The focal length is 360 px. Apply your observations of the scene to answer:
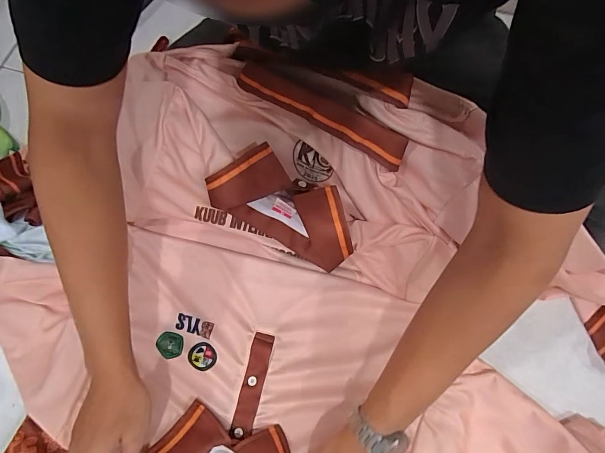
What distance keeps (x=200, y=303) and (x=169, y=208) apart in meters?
0.14

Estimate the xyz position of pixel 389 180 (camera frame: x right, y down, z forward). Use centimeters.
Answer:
(11.1, -5.9, 45.2)

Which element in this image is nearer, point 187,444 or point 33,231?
point 187,444

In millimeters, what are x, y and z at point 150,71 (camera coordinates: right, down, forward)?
(-194, -200, 458)

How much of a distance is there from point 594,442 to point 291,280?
412 millimetres

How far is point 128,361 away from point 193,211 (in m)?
0.21

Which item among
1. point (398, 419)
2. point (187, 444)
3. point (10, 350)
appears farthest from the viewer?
point (10, 350)

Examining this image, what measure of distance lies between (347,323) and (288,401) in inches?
4.99

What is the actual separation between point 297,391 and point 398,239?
9.42 inches

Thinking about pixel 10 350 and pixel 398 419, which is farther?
pixel 10 350

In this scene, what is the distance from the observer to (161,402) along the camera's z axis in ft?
1.53

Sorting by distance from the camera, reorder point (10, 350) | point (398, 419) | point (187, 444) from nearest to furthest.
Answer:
point (398, 419) → point (187, 444) → point (10, 350)

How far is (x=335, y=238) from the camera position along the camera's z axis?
46.3 cm

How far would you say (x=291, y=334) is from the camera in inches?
19.32

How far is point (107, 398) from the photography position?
0.38 m

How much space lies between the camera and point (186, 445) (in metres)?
0.43

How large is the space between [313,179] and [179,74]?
22.4cm

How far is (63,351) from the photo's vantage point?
0.48 m

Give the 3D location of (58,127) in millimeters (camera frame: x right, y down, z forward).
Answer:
(-226, -92, 333)

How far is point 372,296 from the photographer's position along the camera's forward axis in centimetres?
49.7

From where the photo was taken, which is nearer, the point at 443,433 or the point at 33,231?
the point at 443,433

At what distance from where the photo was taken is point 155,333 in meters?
0.50

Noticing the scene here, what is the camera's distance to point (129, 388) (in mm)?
398
